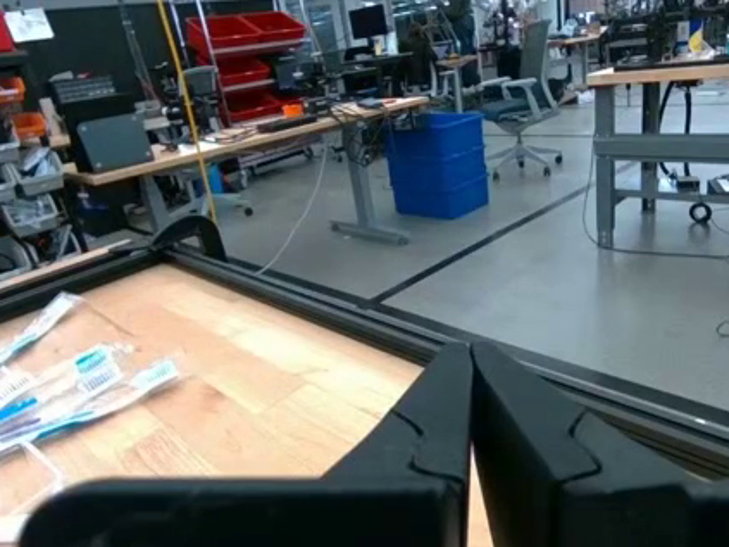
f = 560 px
pixel (x=83, y=446) z distance from camera: 1.3 ft
pixel (x=333, y=278) depth: 8.7 ft
pixel (x=9, y=240) distance from lens: 6.9 ft
pixel (x=698, y=273) distance from viewpoint: 7.0 ft
